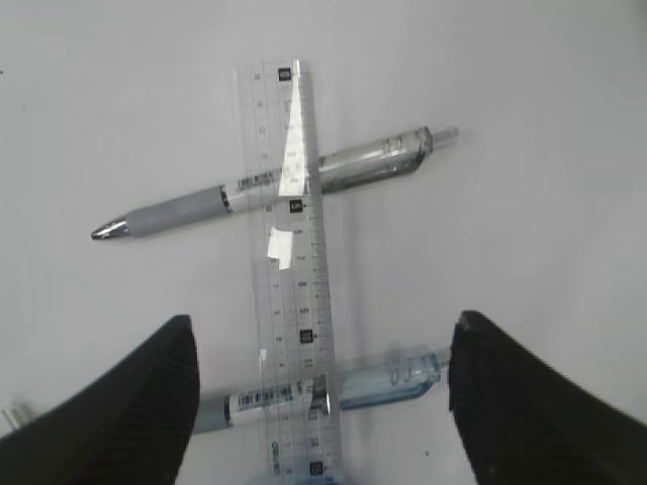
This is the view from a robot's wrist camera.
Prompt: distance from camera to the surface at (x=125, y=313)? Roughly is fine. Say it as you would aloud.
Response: Twenty centimetres

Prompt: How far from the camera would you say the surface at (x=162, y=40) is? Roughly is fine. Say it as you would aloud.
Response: Twenty centimetres

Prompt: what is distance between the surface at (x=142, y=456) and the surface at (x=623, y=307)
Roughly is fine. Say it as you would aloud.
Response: Nineteen centimetres

